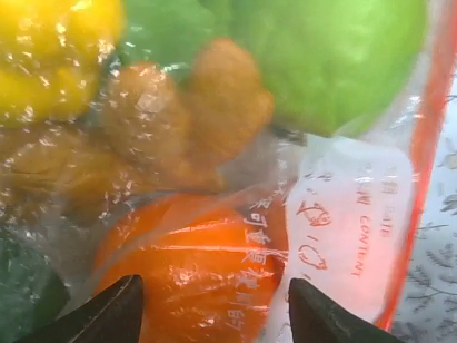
range to the green ball at <334, 33> (cm): 14.1
lateral gap from the fingertips to the green ball at <334, 33> (cm): right 3.9
fingertip-to-orange ball at <206, 271> lateral offset (cm): left 0.3
